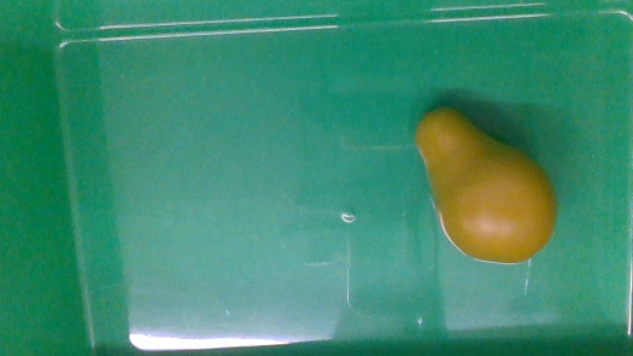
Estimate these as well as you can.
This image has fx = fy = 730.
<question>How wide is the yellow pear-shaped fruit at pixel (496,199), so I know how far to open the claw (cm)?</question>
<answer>Looks like 5.9 centimeters.</answer>
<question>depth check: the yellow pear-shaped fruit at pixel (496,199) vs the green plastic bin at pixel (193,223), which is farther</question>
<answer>The green plastic bin, it's more distant.</answer>
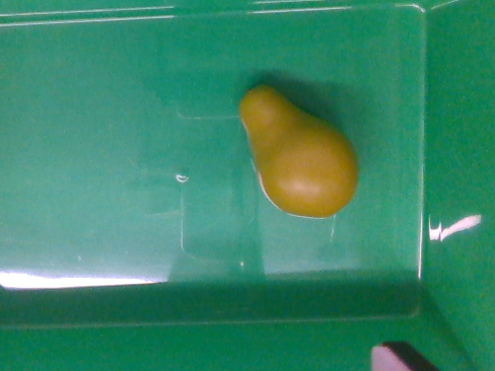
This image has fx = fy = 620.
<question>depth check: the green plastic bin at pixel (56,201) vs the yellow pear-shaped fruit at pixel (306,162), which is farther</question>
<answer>The green plastic bin, it's more distant.</answer>
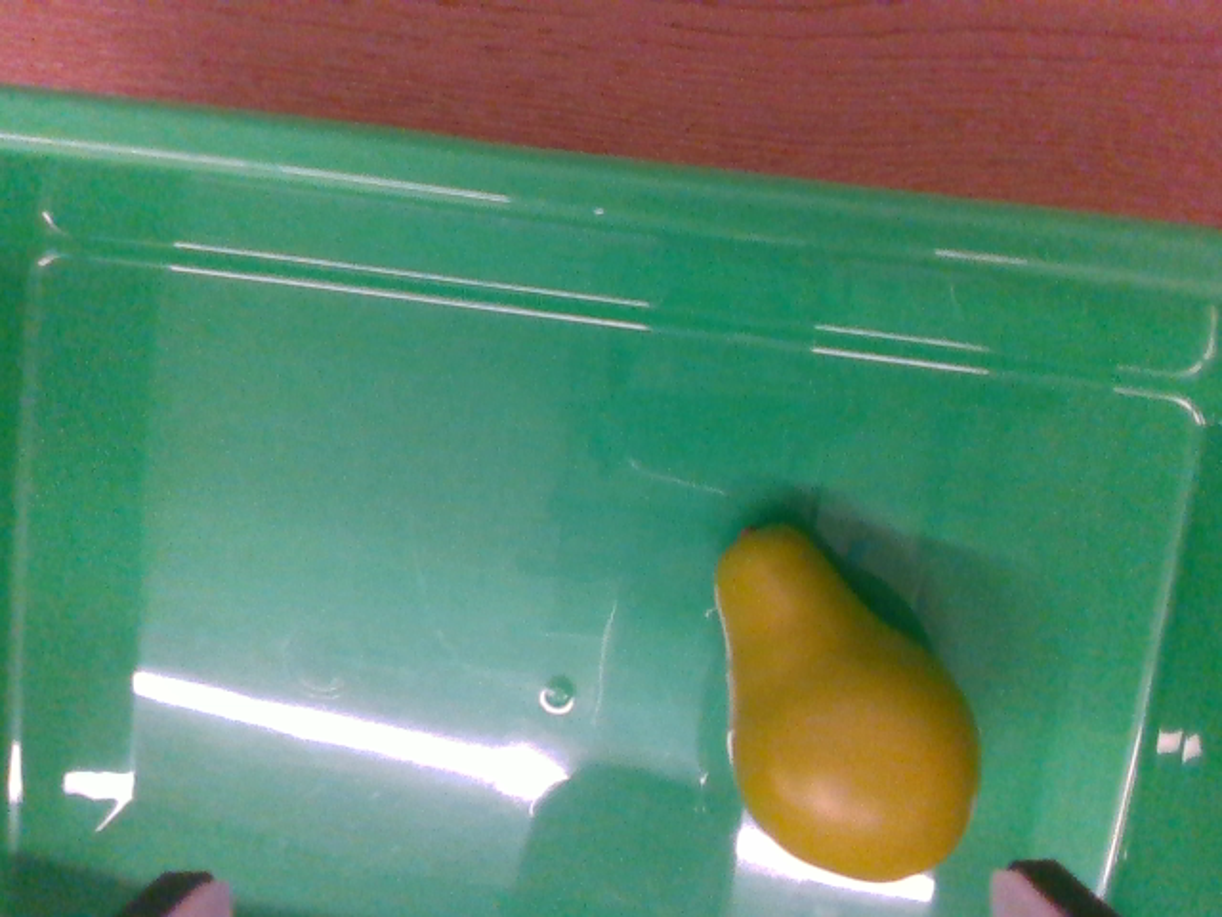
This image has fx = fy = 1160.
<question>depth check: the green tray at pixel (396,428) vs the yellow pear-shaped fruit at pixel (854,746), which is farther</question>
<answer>The green tray, it's more distant.</answer>
